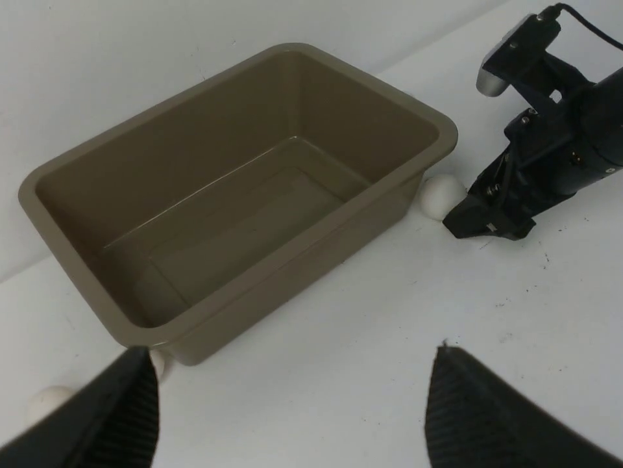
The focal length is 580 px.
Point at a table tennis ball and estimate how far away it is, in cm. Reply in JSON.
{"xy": [443, 190], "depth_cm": 52.2}
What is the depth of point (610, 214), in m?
0.53
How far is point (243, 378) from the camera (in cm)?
43.6
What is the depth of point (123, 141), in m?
0.50
